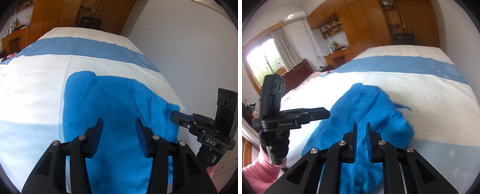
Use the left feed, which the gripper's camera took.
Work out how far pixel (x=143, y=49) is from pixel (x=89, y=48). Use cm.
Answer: roughly 138.6 cm
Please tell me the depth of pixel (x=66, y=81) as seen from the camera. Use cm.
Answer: 27.1 cm or so.
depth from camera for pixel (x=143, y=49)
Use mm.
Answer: The depth is 1533 mm.
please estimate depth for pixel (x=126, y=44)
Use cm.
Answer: Estimated at 81.6 cm.
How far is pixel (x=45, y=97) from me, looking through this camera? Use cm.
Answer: Approximately 20.6 cm.
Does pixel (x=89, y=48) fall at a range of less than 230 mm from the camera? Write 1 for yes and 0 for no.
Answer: 0
